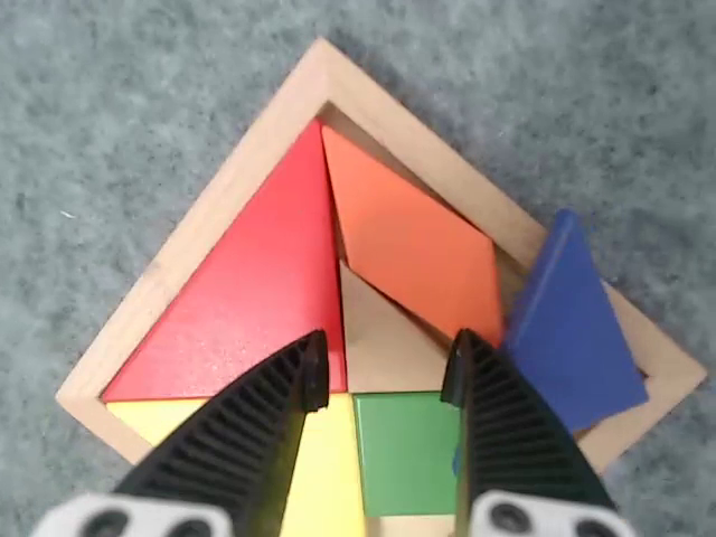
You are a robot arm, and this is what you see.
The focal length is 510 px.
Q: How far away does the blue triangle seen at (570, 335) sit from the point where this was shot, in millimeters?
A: Approximately 124 mm.
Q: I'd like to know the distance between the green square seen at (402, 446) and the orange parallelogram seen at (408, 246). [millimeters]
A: Approximately 58 mm.
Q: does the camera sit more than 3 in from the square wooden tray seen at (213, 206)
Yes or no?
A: Yes.
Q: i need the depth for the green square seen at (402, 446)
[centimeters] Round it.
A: Approximately 14 cm.
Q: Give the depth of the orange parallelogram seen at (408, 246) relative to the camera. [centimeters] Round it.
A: Approximately 13 cm.
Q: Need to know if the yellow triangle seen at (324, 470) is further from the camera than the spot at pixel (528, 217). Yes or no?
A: Yes.
